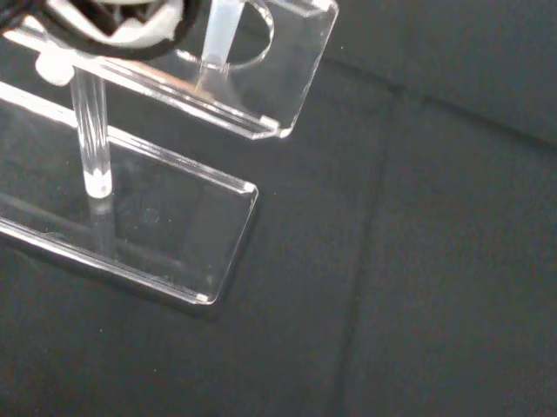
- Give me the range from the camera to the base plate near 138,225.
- 36 centimetres
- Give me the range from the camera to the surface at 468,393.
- 37 centimetres
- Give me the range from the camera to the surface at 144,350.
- 32 centimetres
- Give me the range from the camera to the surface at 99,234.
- 35 centimetres
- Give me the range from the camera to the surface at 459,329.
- 39 centimetres
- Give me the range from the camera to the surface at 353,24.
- 50 centimetres
